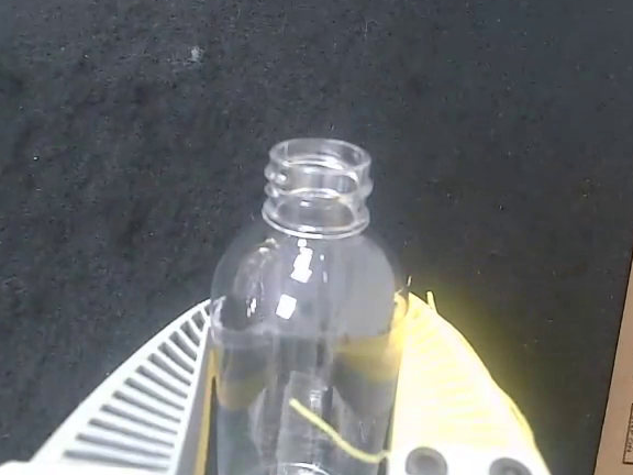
depth at the spot at pixel (x=442, y=393): 9.9 cm
depth at the spot at pixel (x=474, y=22): 28.0 cm
depth at the spot at pixel (x=353, y=12): 27.4 cm
depth at the spot at pixel (x=437, y=357): 10.8 cm
depth at the spot at pixel (x=514, y=162): 24.6 cm
depth at the spot at pixel (x=426, y=470): 8.0 cm
the spot at pixel (x=435, y=454) depth (from camera): 8.1 cm
